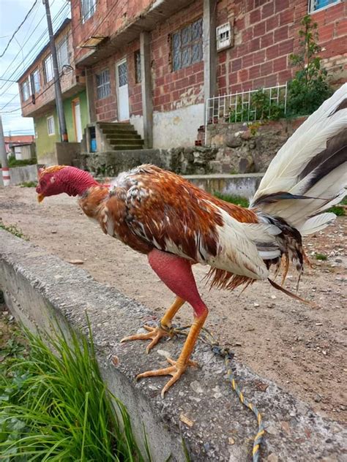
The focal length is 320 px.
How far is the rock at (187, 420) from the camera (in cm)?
111.1
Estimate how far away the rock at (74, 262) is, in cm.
409.4
